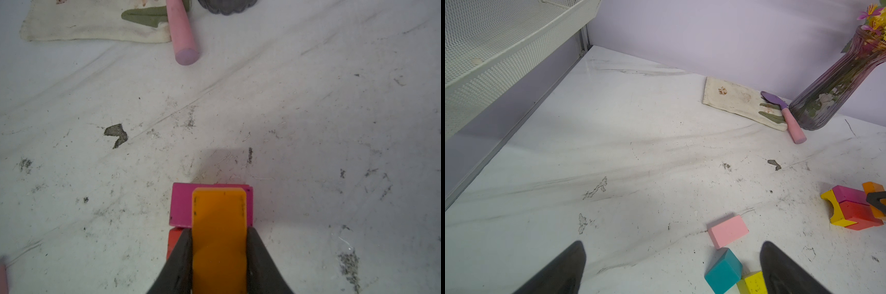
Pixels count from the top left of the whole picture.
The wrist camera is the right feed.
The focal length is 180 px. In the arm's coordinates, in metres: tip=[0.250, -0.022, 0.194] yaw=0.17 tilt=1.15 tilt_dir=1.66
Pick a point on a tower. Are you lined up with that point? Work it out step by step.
Tower: pixel (849, 212)
Going straight down, the gripper lands at: (648, 283)
Gap right in the picture ≈ 0.347 m
Gap up in the picture ≈ 0.096 m
Picture right, in the arm's axes = (cos(yaw), sin(yaw)) = (cos(0.17), sin(0.17)) = (0.986, 0.169)
Picture up, in the arm's axes = (-sin(yaw), cos(yaw)) = (-0.169, 0.986)
Move = gap right × picture right + gap up × picture up = 0.347 × (0.986, 0.169) + 0.096 × (-0.169, 0.986) = (0.326, 0.153) m
Target = tip + move = (0.250, -0.022) + (0.326, 0.153) = (0.576, 0.131) m
Distance to move = √(0.326² + 0.153²) = 0.360 m
Lined up (within 0.02 m)? 0.360 ≥ 0.02, so no
